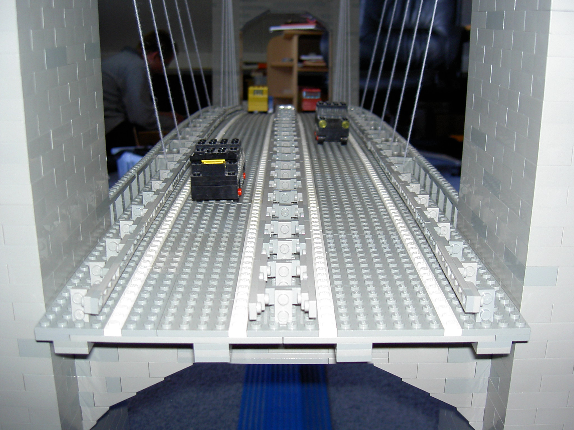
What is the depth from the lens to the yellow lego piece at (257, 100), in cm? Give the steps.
Edges: (258, 86), (258, 111)
True span parallel to the image plane ≈ 4.3 cm
Span in the image = 111 - 86 = 25 px
Focal length ≈ 650 px
Depth = focal length · true span / span in the image = 650 · 4.3 / 25 = 111.8 cm
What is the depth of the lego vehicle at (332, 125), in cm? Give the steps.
Edges: (332, 101), (332, 141)
True span parallel to the image plane ≈ 4.4 cm
Span in the image = 141 - 101 = 40 px
Depth = focal length · true span / span in the image = 650 · 4.4 / 40 = 71.5 cm
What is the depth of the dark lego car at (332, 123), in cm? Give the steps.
Edges: (332, 101), (332, 141)
True span parallel to the image plane ≈ 4.4 cm
Span in the image = 141 - 101 = 40 px
Depth = focal length · true span / span in the image = 650 · 4.4 / 40 = 71.5 cm
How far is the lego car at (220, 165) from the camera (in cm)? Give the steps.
Edges: (215, 138), (215, 199)
True span parallel to the image plane ≈ 4.5 cm
Span in the image = 199 - 138 = 61 px
Depth = focal length · true span / span in the image = 650 · 4.5 / 61 = 48.0 cm
